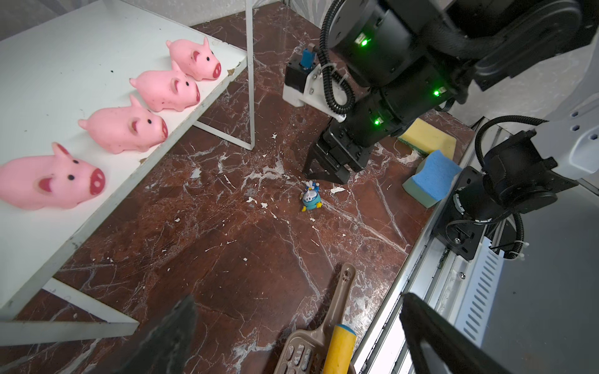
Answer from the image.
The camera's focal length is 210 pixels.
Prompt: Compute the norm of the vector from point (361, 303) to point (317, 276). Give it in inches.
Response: approx 2.7 inches

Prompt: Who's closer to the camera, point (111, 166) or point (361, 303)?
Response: Should be point (111, 166).

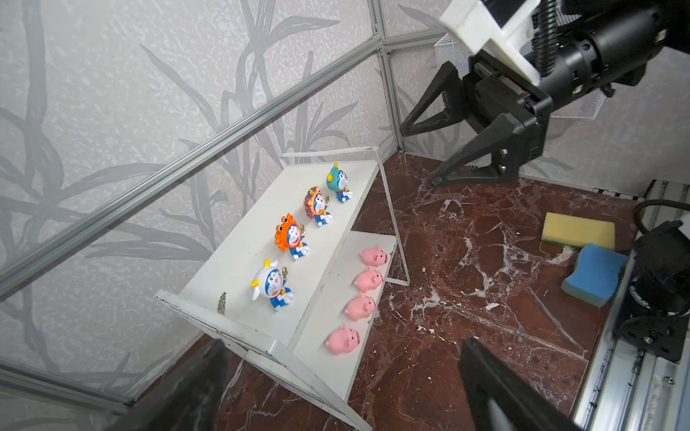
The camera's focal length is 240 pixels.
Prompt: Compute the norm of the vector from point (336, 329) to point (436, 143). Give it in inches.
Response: approx 31.3 inches

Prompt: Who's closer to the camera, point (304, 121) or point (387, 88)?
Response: Should be point (304, 121).

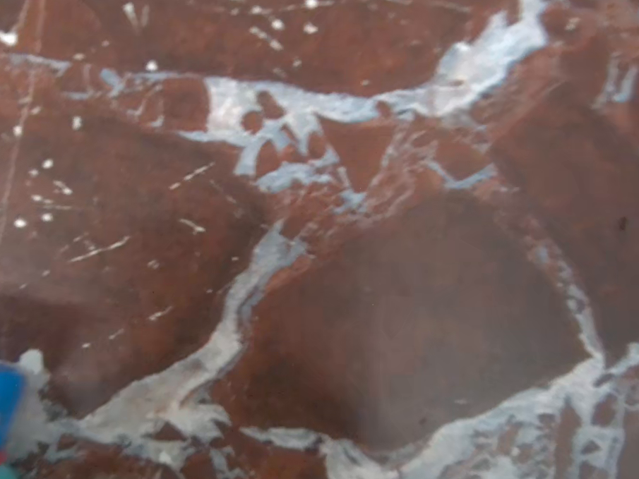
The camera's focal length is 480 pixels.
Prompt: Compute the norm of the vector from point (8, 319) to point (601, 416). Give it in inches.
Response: approx 5.8 inches

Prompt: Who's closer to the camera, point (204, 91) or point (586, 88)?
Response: Should be point (204, 91).

